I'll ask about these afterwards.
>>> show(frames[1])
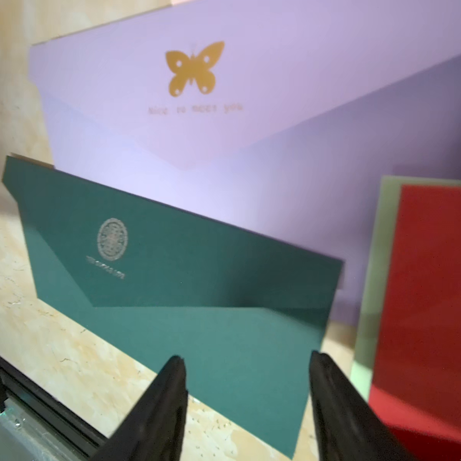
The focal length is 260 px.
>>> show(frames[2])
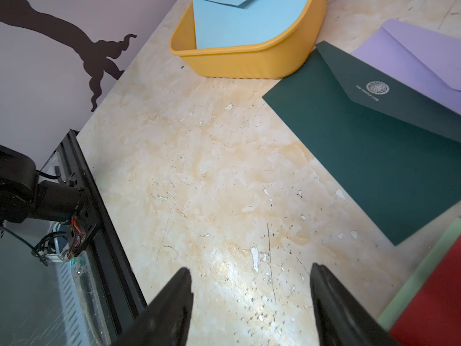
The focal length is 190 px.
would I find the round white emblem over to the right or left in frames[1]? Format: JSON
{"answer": "left"}
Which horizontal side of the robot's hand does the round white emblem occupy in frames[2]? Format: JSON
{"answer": "right"}
